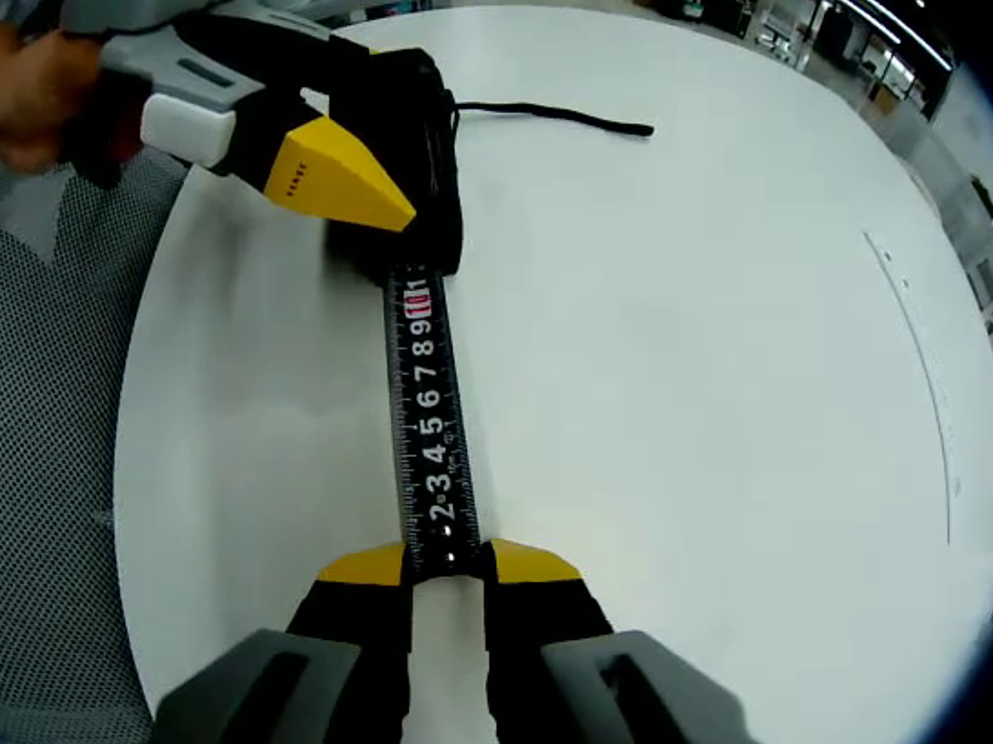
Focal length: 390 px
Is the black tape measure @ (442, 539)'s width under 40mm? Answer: Yes.
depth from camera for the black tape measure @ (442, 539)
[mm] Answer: 112mm.
